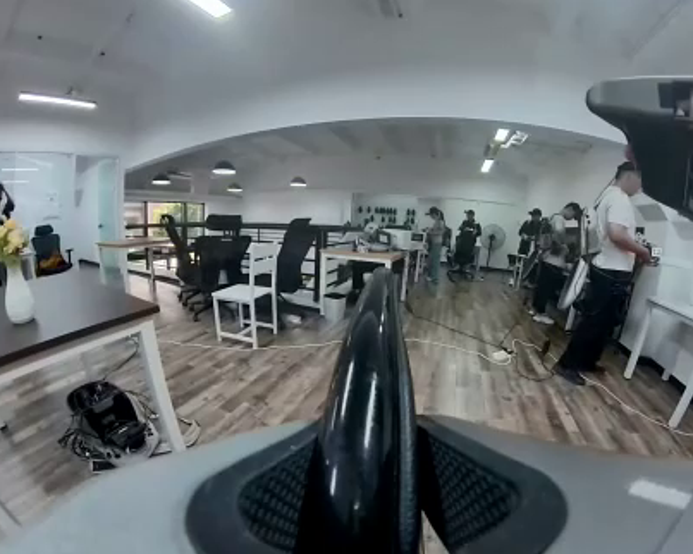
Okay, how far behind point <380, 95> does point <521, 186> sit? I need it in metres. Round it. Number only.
2.0
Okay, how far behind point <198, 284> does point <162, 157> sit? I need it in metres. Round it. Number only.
1.4
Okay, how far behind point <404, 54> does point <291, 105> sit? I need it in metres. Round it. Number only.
0.6
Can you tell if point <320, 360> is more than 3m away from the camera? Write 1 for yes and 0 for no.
0
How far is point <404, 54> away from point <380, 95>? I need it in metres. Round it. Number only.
0.5
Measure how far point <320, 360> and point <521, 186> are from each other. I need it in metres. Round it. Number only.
5.1
